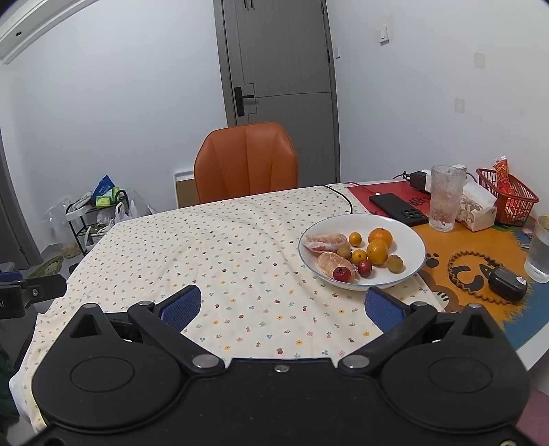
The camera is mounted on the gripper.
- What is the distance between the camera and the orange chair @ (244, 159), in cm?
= 117.6
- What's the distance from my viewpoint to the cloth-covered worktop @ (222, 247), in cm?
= 50.4
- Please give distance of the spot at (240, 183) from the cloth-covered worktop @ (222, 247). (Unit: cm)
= 74.5
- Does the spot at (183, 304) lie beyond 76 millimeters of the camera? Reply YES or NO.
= YES
